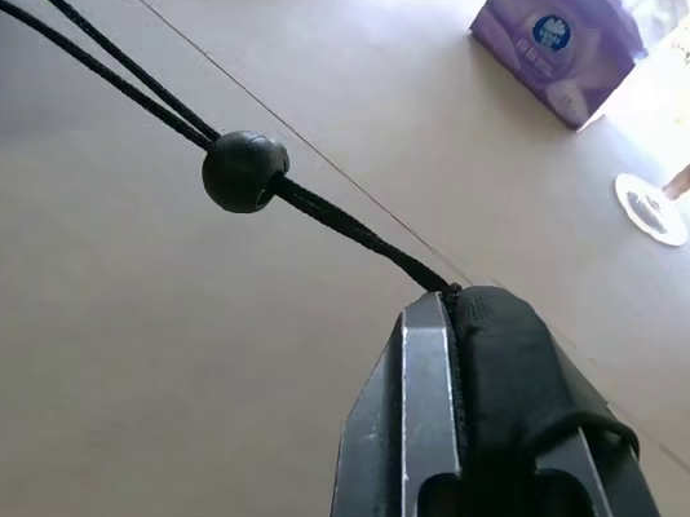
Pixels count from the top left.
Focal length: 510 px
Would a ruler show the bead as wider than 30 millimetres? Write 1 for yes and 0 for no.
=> 0
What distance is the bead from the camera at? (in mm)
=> It's 101 millimetres away.
